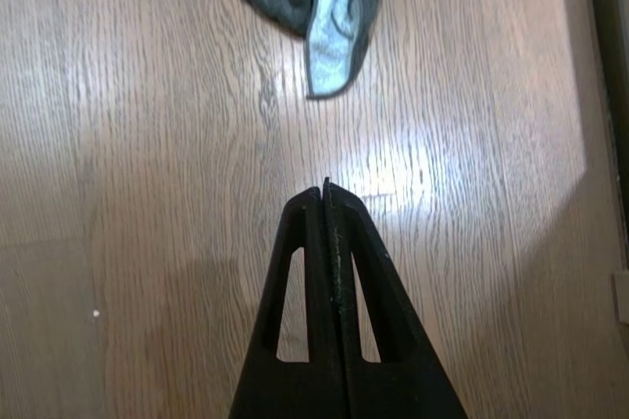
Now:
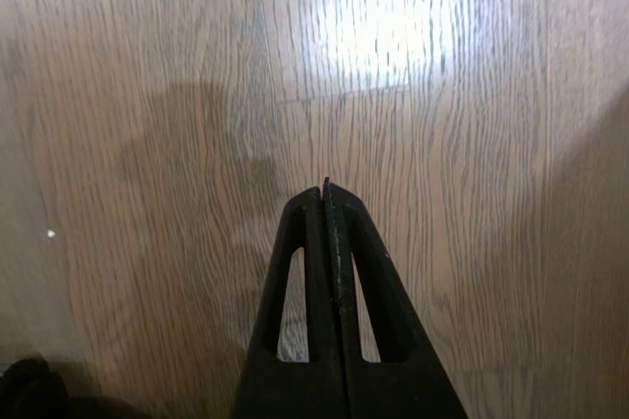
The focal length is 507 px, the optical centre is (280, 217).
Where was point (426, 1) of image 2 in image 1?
[404, 131]
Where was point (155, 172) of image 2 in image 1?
[188, 261]
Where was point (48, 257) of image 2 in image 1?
[91, 334]
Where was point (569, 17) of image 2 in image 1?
[516, 142]
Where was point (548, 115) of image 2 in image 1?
[511, 216]
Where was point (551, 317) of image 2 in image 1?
[538, 396]
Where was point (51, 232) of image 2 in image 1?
[96, 312]
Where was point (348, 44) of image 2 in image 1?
[346, 162]
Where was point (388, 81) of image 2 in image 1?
[379, 190]
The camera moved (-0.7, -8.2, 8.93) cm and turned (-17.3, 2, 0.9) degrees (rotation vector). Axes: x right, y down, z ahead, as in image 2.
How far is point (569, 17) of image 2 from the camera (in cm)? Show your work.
Same point in image 1: (516, 142)
Lens distortion: small
Corrected for the turn = (516, 142) rotated by (17.3, -2, -0.9) degrees = (514, -28)
Shift in x = 514 − 569 = -55 px
Pixels from centre = 514 − 280 = 234 px
Depth = (focal length × move right − pixels from centre × move ahead) ÷ shift = (507 × (-0.7) − 234 × 8.93) ÷ (-55) = (-354.9 − 2089.62) ÷ (-55) = -2444.52 ÷ (-55) = 44.4 cm
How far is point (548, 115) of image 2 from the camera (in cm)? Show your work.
Same point in image 1: (511, 216)
Lens distortion: small
Corrected for the turn = (511, 216) rotated by (17.3, -2, -0.9) degrees = (499, 56)
Shift in y = 56 − 115 = -59 px
Pixels from centre = 56 − 217 = -161 px
Depth = (focal length × move down − pixels from centre × move ahead) ÷ shift = (507 × (-8.2) − (-161) × 8.93) ÷ (-59) = (-4157.4 − (-1437.73)) ÷ (-59) = -2719.67 ÷ (-59) = 46.1 cm
